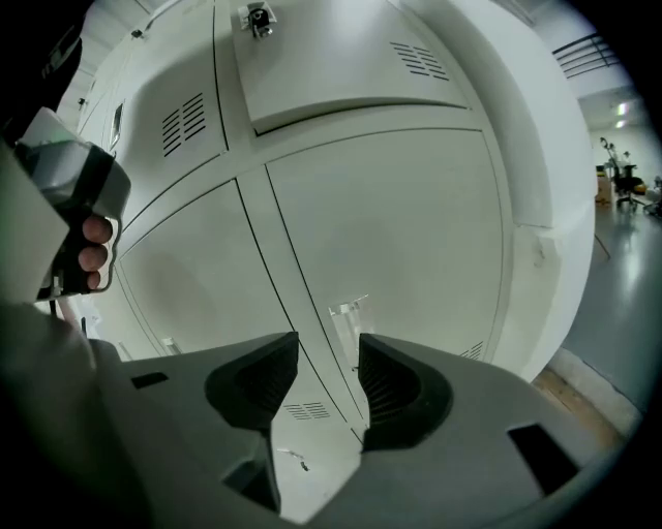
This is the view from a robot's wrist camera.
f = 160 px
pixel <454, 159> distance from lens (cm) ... 12.9
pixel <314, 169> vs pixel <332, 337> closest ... pixel <314, 169>
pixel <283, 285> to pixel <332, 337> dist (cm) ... 8.3
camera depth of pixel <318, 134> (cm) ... 12.1
